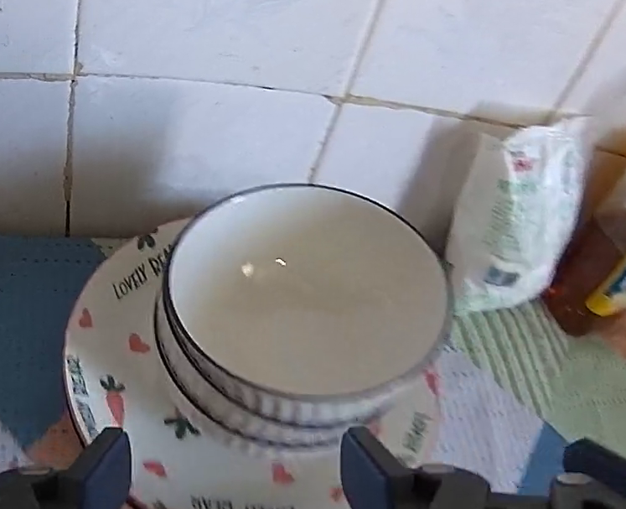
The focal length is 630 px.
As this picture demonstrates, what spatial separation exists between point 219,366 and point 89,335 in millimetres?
108

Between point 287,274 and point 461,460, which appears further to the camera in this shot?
point 461,460

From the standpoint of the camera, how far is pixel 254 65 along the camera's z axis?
331 mm

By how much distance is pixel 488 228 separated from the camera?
0.41 metres

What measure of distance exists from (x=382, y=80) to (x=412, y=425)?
196mm

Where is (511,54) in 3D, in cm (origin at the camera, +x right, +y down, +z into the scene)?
(12.4, -12.3, 35.8)

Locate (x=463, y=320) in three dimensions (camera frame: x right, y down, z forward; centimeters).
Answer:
(11.3, 4.8, 45.7)

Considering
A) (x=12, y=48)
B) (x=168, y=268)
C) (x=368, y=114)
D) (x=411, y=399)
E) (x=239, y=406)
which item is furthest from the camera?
(x=368, y=114)

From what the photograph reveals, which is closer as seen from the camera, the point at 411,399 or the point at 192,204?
the point at 411,399

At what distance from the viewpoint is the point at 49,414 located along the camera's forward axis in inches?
12.22

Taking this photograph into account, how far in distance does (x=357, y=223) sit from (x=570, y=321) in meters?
0.27

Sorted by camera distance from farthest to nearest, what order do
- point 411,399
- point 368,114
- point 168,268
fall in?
point 368,114
point 411,399
point 168,268

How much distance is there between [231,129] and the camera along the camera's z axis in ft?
1.19

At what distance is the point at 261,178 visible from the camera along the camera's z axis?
1.304 feet

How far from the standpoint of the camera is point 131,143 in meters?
0.35

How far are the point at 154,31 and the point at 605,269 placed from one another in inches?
14.16

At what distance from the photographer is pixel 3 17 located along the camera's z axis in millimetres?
270

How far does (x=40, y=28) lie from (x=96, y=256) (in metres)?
0.15

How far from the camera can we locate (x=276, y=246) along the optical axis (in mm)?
294

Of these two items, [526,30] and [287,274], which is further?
[526,30]

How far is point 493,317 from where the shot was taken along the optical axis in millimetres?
468

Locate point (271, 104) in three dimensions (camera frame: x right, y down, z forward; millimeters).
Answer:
(-23, -87, 354)

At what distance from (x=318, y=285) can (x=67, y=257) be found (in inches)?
7.07
